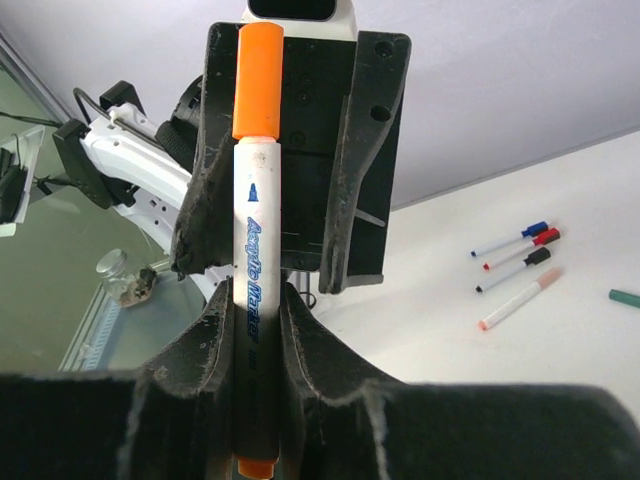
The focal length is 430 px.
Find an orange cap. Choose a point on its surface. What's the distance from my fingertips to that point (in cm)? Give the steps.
Where the fingertips would meet: pixel (258, 289), depth: about 14.9 cm
Orange cap: pixel (261, 35), depth: about 11.6 cm
Forward = object depth - fingertip depth = 11.6 - 14.9 = -3.3 cm
Right of the fingertips: about 0.1 cm
Down from the fingertips: about -7.2 cm
Distance = sqrt(forward^2 + right^2 + down^2) = sqrt((-3.3)^2 + 0.1^2 + (-7.2)^2) = 7.9 cm
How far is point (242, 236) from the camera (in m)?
0.11
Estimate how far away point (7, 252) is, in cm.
161.8
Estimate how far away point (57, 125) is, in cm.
75.4
